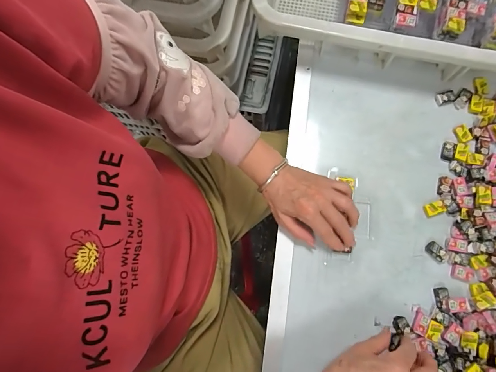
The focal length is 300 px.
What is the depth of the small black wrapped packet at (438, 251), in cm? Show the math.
Opposite edges: (426, 244), (448, 261)
True size ≈ 3.9 cm
Size in the image = √((448 - 426)² + (261 - 244)²) = 28 px
Depth = focal length × true size / size in the image = 300 × 3.9 / 28 = 41.8 cm
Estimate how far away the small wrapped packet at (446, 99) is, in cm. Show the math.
Opposite edges: (435, 101), (456, 95)
True size ≈ 3.4 cm
Size in the image = √((456 - 435)² + (101 - 95)²) = 22 px
Depth = focal length × true size / size in the image = 300 × 3.4 / 22 = 46.4 cm
